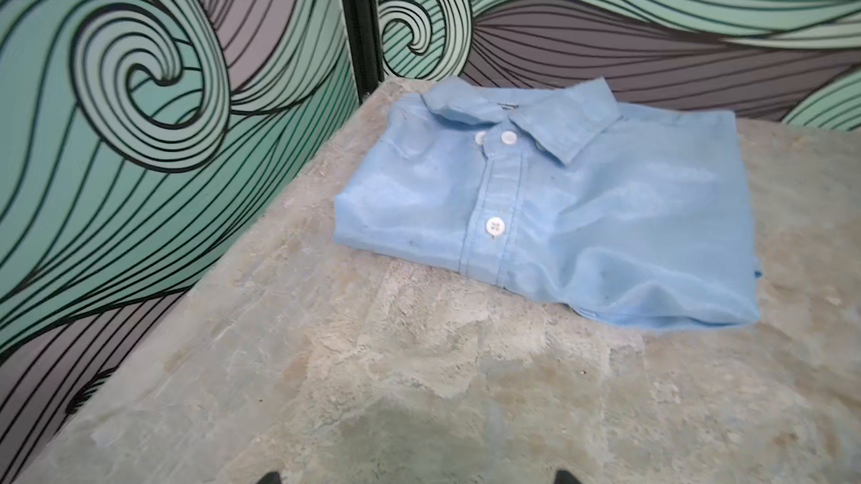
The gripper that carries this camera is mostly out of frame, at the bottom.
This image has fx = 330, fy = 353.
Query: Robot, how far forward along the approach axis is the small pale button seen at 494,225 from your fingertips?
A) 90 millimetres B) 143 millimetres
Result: B)
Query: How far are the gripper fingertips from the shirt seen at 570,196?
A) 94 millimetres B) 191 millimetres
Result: B)
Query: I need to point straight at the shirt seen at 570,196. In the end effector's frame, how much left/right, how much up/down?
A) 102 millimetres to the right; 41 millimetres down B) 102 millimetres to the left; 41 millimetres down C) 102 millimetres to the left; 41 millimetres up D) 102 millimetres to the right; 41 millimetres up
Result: D)
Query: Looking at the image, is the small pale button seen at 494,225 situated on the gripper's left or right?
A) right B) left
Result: A)
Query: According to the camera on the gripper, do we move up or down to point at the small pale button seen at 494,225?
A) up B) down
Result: A)
